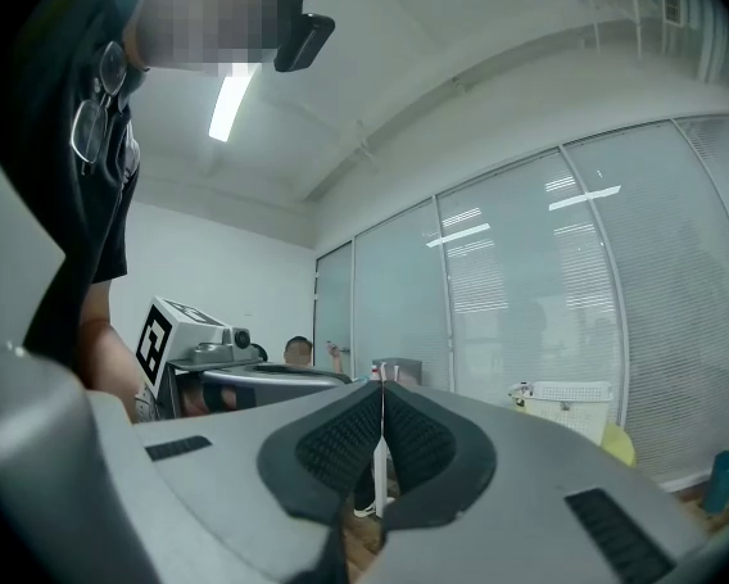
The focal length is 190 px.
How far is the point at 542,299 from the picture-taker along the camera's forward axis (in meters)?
0.902

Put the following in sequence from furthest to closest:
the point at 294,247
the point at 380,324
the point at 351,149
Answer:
the point at 294,247
the point at 351,149
the point at 380,324

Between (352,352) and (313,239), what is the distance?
1972mm

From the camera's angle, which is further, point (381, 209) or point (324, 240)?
point (324, 240)

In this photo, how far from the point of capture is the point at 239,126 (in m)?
1.790

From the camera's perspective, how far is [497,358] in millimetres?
1058

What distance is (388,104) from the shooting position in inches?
59.46

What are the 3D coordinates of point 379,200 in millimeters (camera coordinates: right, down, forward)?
(159, -1050, 2089)

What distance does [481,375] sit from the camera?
1114 mm

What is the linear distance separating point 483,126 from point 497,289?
1.489 m

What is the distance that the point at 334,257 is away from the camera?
2.664 meters

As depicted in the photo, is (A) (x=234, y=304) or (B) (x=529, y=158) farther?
(A) (x=234, y=304)

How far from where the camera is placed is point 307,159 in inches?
97.09

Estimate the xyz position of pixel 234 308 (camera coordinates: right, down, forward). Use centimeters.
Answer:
(-166.2, 22.3, 225.8)

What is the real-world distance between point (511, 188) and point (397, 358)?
163.3 cm

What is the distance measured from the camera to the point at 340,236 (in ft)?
8.458

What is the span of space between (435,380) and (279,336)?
2.067 m

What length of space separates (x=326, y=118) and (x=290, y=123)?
50.4 cm

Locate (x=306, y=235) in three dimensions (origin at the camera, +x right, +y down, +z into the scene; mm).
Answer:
(-960, -912, 3041)

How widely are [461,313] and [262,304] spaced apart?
2383 millimetres

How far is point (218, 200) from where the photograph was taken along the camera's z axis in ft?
7.491

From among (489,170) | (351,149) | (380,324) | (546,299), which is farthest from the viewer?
(351,149)

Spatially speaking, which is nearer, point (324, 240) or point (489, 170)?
point (489, 170)
